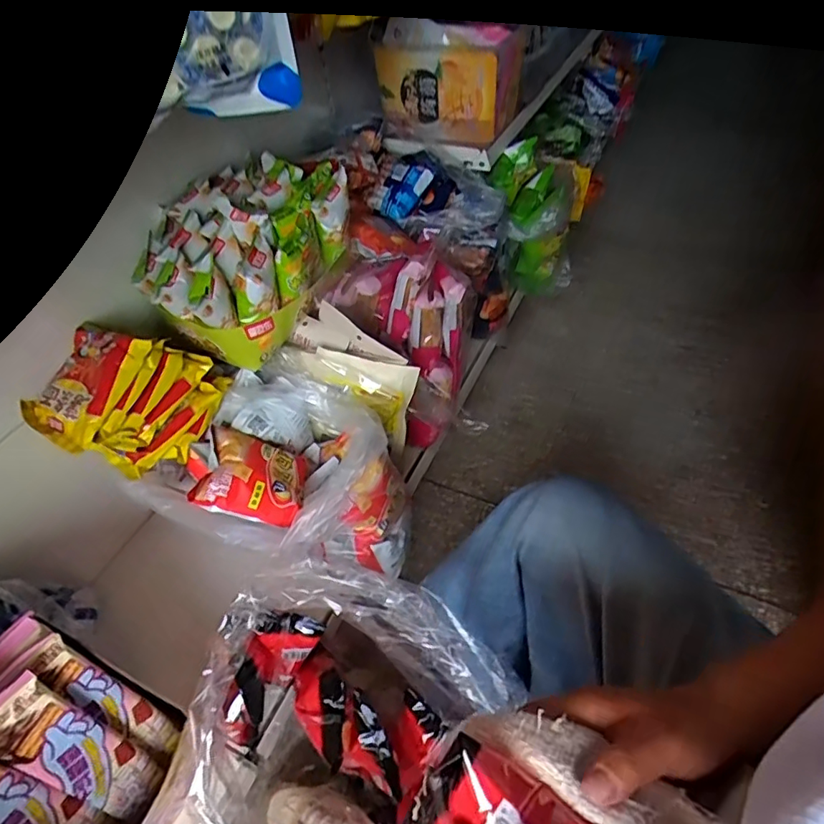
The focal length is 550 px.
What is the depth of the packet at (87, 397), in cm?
63.2
